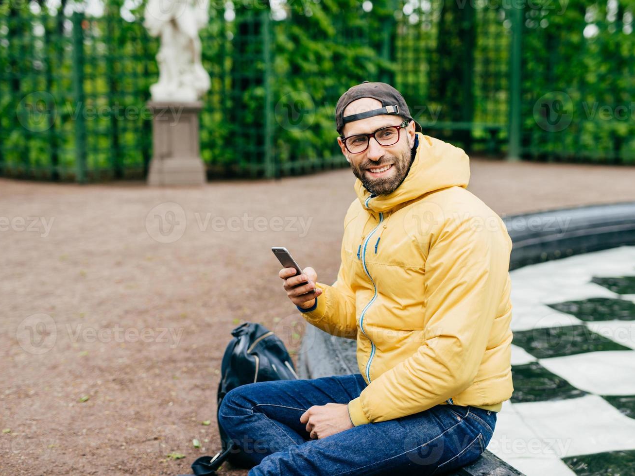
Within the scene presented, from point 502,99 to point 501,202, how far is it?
671 centimetres

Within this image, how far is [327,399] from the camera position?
2314mm

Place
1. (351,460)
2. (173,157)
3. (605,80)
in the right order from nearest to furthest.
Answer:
1. (351,460)
2. (173,157)
3. (605,80)

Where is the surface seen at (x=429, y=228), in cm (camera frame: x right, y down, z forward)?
(32, -3, 197)

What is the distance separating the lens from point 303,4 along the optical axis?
32.8ft

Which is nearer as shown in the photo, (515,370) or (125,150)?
(515,370)

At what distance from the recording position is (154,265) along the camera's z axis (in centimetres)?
543

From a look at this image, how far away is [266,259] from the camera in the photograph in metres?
5.62

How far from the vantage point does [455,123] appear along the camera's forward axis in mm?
13912

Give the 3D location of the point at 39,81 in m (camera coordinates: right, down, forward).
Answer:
(-4.09, -2.30, 10.38)

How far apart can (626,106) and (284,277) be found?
11305mm

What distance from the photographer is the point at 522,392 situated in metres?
3.12

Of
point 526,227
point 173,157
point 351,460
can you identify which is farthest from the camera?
point 173,157

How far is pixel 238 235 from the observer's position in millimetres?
6520

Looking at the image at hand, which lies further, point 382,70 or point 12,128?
point 382,70

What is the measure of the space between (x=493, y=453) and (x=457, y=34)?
12.9 metres

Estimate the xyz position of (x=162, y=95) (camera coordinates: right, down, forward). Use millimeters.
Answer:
(-2081, -1915, 9456)

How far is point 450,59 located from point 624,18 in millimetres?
3488

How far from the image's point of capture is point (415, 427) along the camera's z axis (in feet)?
6.39

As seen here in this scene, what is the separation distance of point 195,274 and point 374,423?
343cm

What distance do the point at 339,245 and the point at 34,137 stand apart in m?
6.60

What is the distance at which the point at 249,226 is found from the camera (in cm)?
689
